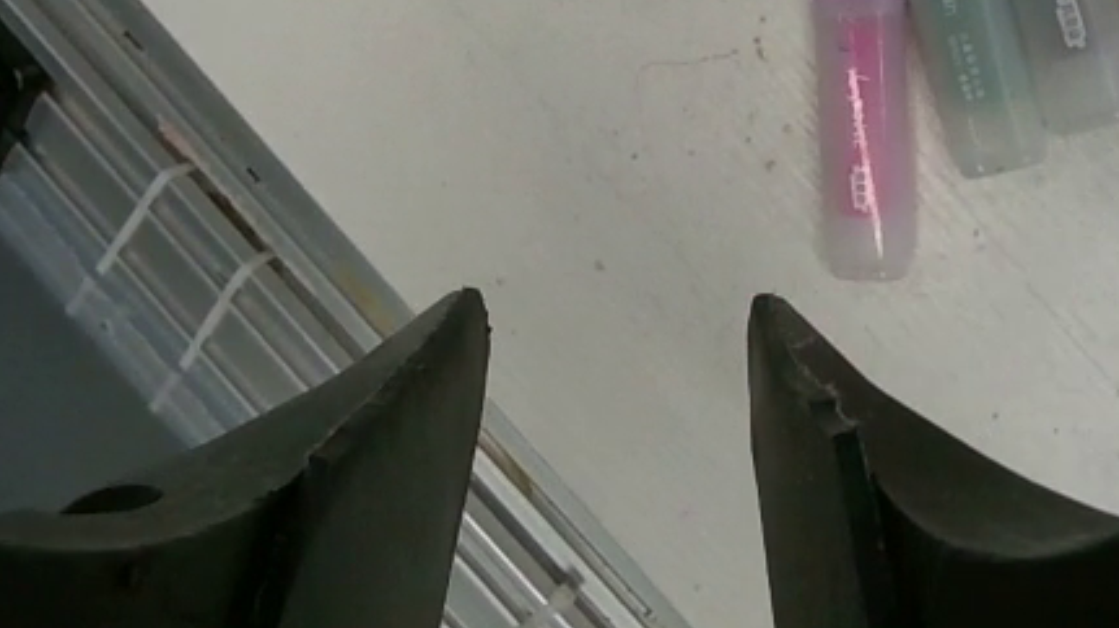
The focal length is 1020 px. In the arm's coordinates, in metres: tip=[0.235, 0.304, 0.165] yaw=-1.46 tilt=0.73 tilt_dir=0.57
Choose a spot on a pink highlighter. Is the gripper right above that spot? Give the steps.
Pink highlighter: at (868, 151)
Where the gripper would land: (822, 150)
Offset right in the picture ≈ 0.012 m
Offset up in the picture ≈ 0.001 m
Picture right, in the arm's axes = (cos(yaw), sin(yaw)) = (cos(-1.46), sin(-1.46)) = (0.111, -0.994)
Picture up, in the arm's axes = (-sin(yaw), cos(yaw)) = (0.994, 0.111)
Move = offset right × picture right + offset up × picture up = 0.012 × (0.111, -0.994) + 0.001 × (0.994, 0.111) = (0.002, -0.012) m
New position = tip + move = (0.235, 0.304) + (0.002, -0.012) = (0.237, 0.292) m
Length of the move = √(0.002² + (-0.012)²) = 0.012 m
Lined up (within 0.02 m)? 0.012 < 0.02, so yes
